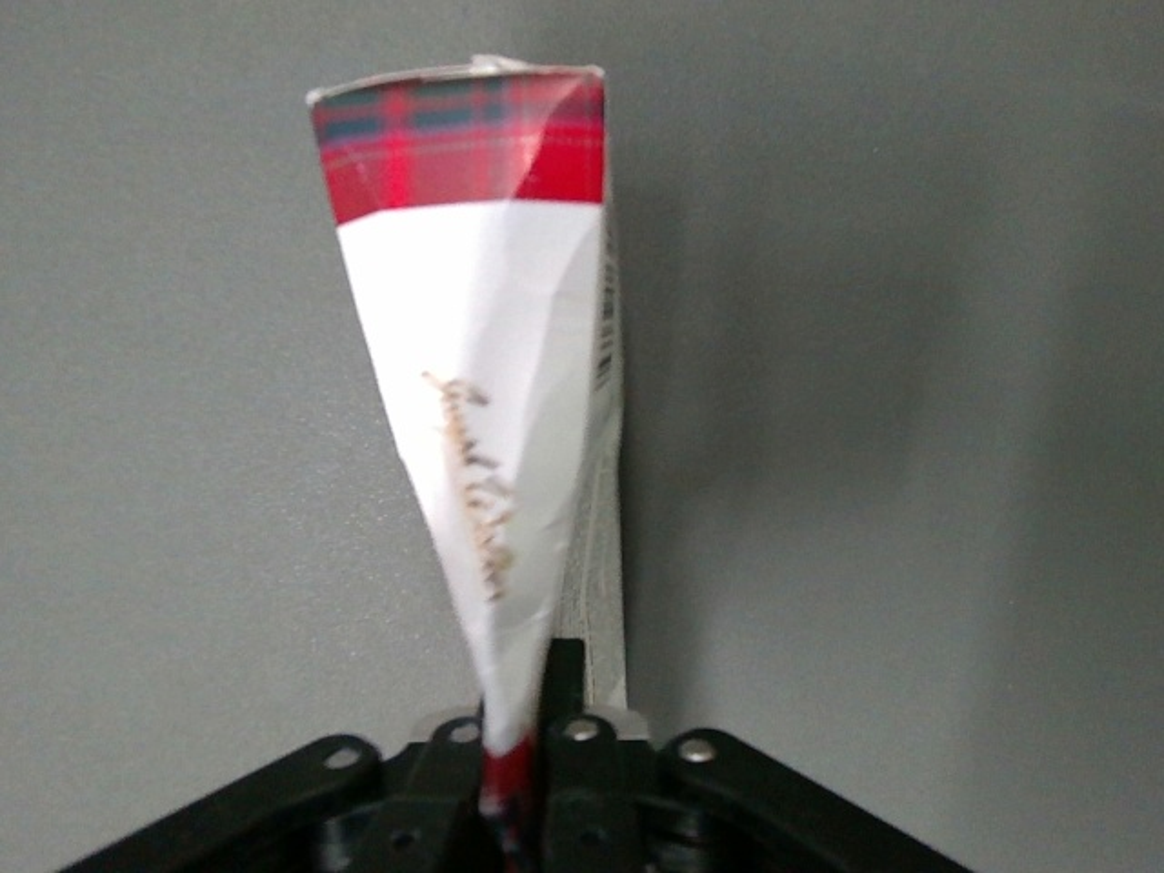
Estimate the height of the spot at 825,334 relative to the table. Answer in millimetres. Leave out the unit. 0
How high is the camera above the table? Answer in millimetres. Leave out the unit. 203
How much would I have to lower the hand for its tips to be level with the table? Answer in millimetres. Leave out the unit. 49
